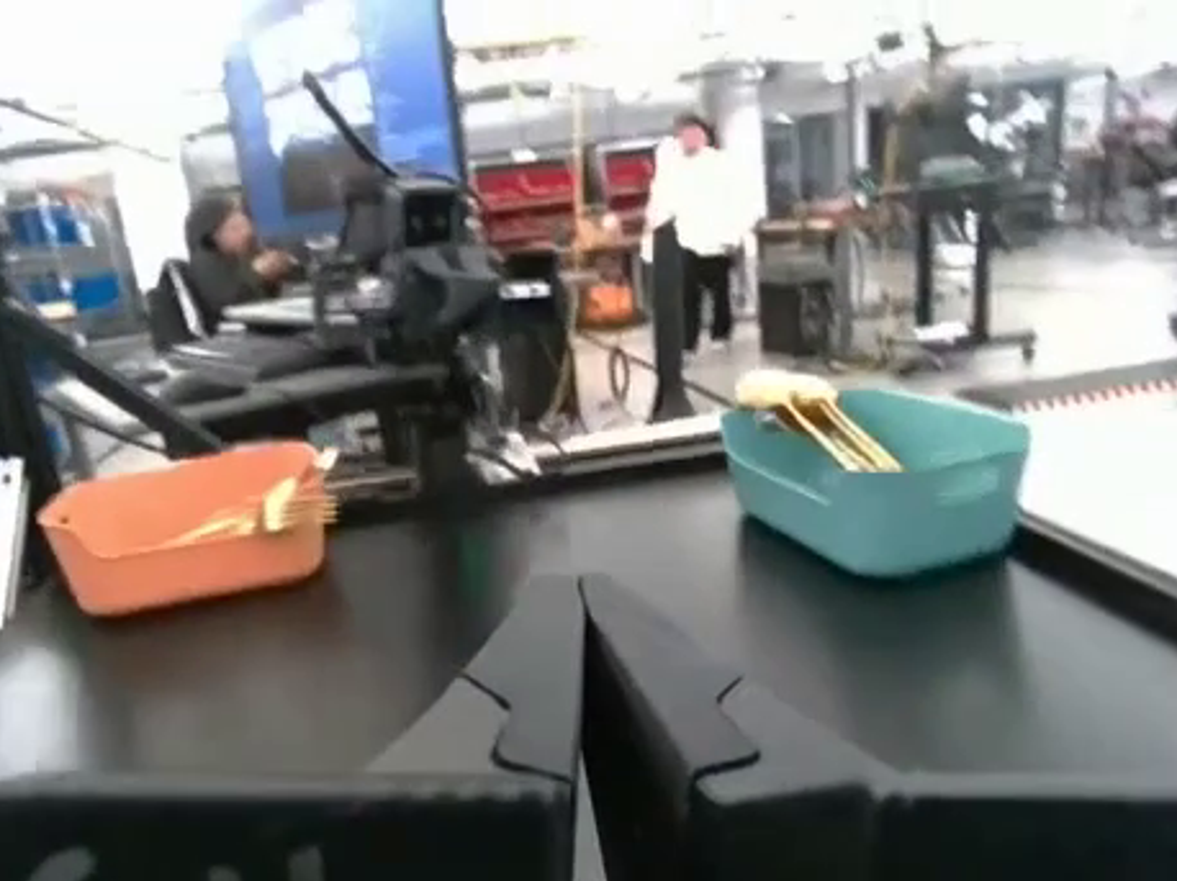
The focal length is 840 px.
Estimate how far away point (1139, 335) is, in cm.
381.6
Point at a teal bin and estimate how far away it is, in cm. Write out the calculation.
Pixel: (895, 525)
Edges: (733, 484), (1018, 484)
Size in pixels = 1018 - 733 = 285 px
Physical size ~ 18.5 cm
Distance from the camera = focal length * physical size / size in pixels = 840 * 18.5 / 285 = 54.5 cm
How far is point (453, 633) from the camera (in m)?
0.519
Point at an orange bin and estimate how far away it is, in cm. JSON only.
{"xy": [119, 517], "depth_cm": 70.2}
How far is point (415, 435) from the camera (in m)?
0.764
